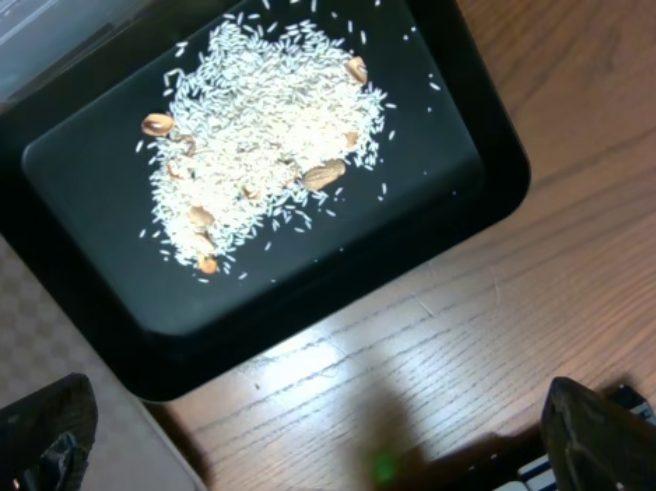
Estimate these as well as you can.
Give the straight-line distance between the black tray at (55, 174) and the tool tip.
The fingertips are 259 mm from the black tray at (55, 174).
